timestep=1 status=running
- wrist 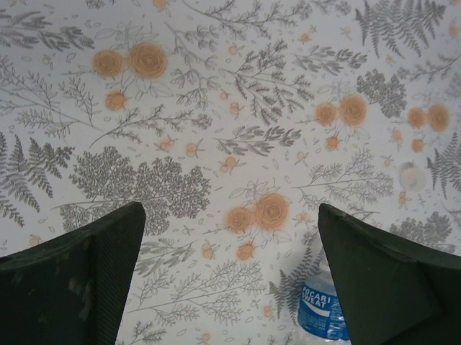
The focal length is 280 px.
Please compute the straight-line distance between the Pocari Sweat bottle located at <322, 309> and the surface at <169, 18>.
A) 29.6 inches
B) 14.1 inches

B) 14.1 inches

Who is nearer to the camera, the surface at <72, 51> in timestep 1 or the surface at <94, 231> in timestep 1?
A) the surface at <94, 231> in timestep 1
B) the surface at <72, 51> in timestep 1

A) the surface at <94, 231> in timestep 1

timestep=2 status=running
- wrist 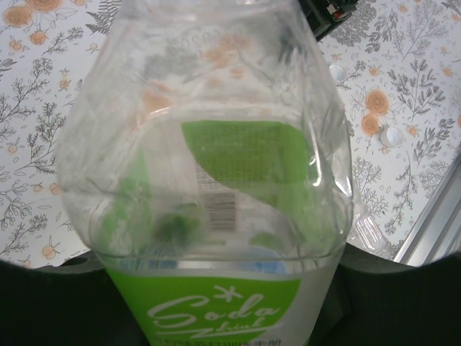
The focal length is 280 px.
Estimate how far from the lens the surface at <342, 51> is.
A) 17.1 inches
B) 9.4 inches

A) 17.1 inches

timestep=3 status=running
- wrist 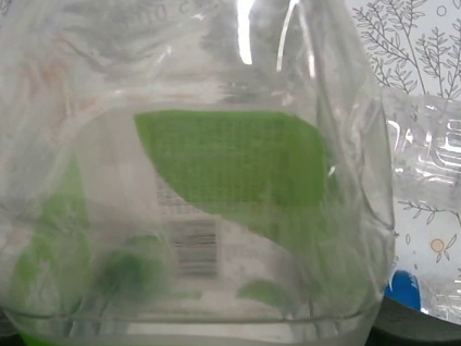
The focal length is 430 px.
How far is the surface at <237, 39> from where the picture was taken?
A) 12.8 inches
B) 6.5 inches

A) 12.8 inches

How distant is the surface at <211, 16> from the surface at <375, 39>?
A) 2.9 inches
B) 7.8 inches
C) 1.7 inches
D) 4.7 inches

D) 4.7 inches

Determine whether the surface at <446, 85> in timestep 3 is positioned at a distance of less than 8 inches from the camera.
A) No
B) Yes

A) No

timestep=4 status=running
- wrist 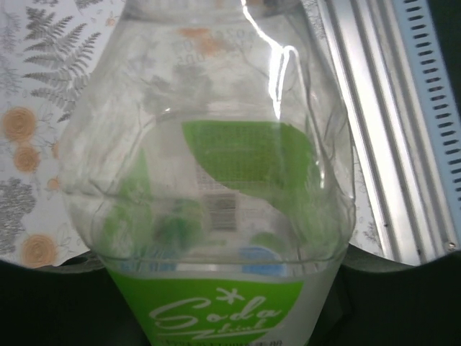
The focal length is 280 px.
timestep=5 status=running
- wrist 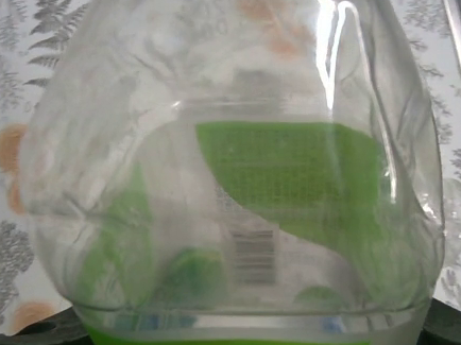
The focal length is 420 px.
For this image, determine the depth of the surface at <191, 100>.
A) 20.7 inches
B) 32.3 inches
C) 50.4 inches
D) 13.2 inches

D) 13.2 inches

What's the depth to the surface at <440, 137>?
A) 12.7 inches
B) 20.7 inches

A) 12.7 inches

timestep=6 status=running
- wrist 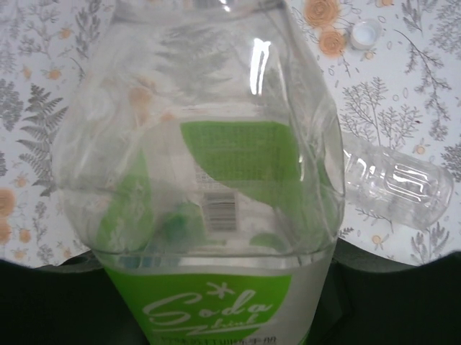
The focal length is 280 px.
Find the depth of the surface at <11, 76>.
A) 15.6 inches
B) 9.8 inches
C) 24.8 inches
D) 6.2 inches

A) 15.6 inches

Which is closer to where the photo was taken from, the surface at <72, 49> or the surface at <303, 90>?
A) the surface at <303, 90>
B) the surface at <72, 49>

A) the surface at <303, 90>

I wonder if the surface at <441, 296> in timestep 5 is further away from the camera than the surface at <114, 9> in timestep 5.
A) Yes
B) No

B) No

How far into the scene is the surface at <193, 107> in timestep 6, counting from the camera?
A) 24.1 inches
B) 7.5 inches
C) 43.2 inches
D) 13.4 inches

D) 13.4 inches

